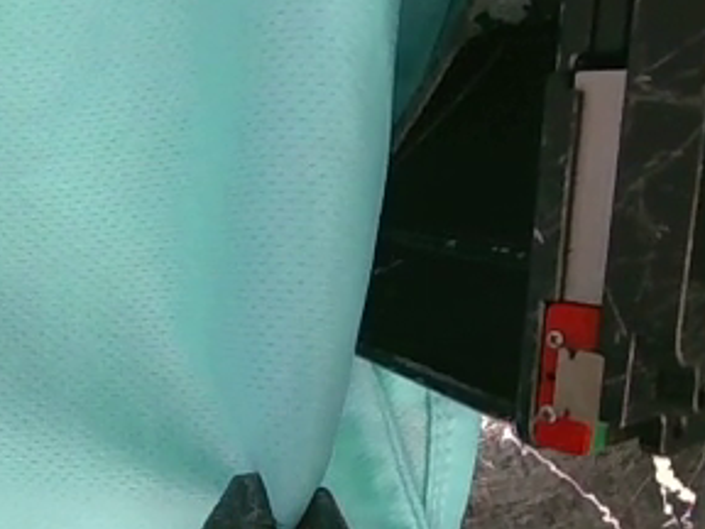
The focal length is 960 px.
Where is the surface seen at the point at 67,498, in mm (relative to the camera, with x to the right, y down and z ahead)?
(-55, 45, 178)

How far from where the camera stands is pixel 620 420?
12.1cm

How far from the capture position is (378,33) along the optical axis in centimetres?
13.9

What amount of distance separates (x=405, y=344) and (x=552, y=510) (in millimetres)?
88

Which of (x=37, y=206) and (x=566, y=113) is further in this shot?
(x=37, y=206)

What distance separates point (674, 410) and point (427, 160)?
0.214 ft

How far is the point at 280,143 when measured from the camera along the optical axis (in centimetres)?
13.8

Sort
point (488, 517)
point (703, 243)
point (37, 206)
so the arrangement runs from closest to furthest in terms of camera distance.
1. point (703, 243)
2. point (37, 206)
3. point (488, 517)

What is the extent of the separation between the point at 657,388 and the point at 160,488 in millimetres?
96

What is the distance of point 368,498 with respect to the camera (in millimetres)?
210

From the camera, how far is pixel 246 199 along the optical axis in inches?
5.59

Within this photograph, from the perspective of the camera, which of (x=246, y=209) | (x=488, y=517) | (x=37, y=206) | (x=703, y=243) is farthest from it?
(x=488, y=517)

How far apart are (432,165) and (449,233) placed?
13 millimetres

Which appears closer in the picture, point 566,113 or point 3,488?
point 566,113

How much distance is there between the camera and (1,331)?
0.554 feet

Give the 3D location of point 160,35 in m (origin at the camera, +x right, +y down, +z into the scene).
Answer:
(-0.031, -0.037, 0.158)

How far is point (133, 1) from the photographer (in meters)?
0.158

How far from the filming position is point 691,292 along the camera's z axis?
11.6 centimetres

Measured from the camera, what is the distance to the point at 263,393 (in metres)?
0.143

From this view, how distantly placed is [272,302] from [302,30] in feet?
0.126

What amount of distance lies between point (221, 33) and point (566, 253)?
6.3 centimetres

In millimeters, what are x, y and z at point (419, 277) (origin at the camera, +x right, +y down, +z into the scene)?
(12, 3, 171)

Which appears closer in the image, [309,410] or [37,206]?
[309,410]
